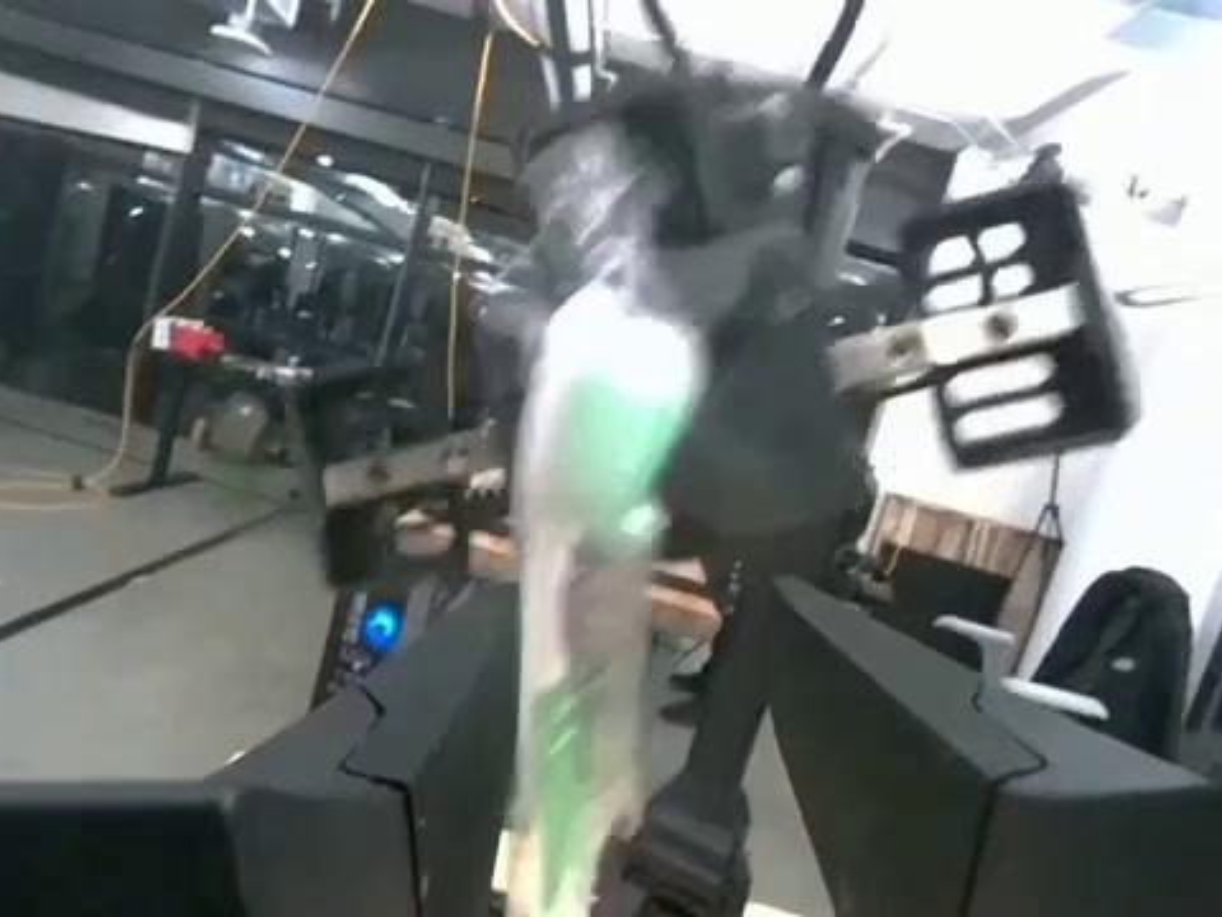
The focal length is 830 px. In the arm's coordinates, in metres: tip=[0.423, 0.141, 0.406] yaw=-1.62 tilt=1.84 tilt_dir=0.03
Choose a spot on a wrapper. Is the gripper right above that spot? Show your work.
Wrapper: pixel (584, 513)
Going straight down, the gripper lands at: (651, 612)
Gap right in the image ≈ -0.012 m
Gap up in the image ≈ -0.005 m, after correcting for the viewing angle (in raw pixels, the point is above the landing spot)
Image right, in the arm's axes = (cos(yaw), sin(yaw)) = (cos(-1.62), sin(-1.62)) = (-0.049, -0.999)
Image up, in the arm's axes = (-sin(yaw), cos(yaw)) = (0.999, -0.049)
Move = gap right × image right + gap up × image up = -0.012 × (-0.049, -0.999) + (-0.005) × (0.999, -0.049) = (-0.004, 0.012) m
New position = tip + move = (0.423, 0.141) + (-0.004, 0.012) = (0.419, 0.153) m
Distance to move = √((-0.004)² + 0.012²) = 0.013 m
Lined up (within 0.02 m)? 0.013 < 0.02, so yes
